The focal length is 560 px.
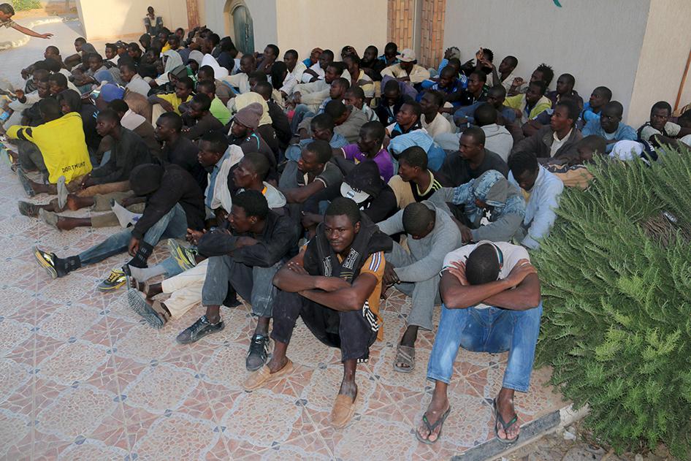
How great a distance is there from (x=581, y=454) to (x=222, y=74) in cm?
770

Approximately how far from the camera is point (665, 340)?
277 centimetres

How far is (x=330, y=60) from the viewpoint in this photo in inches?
330

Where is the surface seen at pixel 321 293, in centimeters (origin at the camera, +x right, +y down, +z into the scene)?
(-14, 36, 318)

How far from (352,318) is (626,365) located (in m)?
1.46

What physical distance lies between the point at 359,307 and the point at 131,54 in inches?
365

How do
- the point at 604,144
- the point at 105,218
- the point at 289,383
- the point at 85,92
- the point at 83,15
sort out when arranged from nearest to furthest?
the point at 289,383 → the point at 604,144 → the point at 105,218 → the point at 85,92 → the point at 83,15

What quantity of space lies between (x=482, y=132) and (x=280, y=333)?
7.67 ft

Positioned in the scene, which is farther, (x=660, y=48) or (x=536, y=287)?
(x=660, y=48)

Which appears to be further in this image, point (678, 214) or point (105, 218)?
point (105, 218)

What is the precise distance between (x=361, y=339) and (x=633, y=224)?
6.18 ft

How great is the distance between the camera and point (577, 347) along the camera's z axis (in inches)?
122

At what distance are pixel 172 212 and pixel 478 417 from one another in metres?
3.05

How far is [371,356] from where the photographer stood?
12.5ft

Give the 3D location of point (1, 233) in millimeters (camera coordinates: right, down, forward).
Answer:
(-3476, 30, 5625)

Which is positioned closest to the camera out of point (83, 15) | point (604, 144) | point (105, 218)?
point (604, 144)

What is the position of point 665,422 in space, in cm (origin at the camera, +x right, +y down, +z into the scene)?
(160, 96, 277)

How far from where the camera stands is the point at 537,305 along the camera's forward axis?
2.94 m

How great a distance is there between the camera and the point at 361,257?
10.7 ft

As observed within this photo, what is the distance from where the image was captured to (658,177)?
12.3 ft

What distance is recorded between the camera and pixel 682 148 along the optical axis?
3885 millimetres

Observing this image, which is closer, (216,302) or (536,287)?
(536,287)

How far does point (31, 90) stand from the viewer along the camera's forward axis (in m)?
9.26
